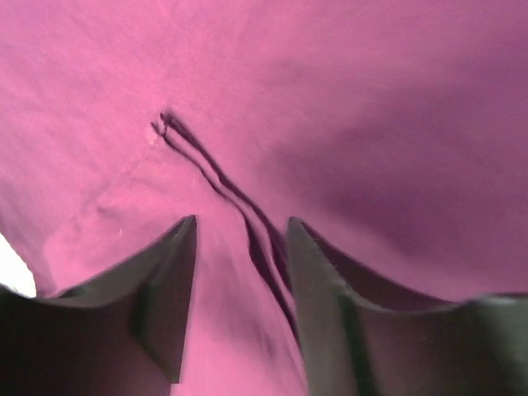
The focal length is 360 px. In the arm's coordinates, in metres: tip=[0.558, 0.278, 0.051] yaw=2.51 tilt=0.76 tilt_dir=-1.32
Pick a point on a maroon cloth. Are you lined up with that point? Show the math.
Maroon cloth: at (353, 86)
Where the gripper would land if lowered vertically: (278, 198)
Gap right in the picture ≈ 0.031 m
Gap up in the picture ≈ 0.056 m
Picture right, in the arm's axes = (cos(yaw), sin(yaw)) = (cos(2.51), sin(2.51)) = (-0.807, 0.590)
Picture up, in the arm's axes = (-sin(yaw), cos(yaw)) = (-0.590, -0.807)
Move = gap right × picture right + gap up × picture up = 0.031 × (-0.807, 0.590) + 0.056 × (-0.590, -0.807) = (-0.058, -0.027) m
New position = tip + move = (0.558, 0.278) + (-0.058, -0.027) = (0.500, 0.251) m
Length of the move = √((-0.058)² + (-0.027)²) = 0.064 m
Lined up (within 0.02 m)? 0.064 ≥ 0.02, so no
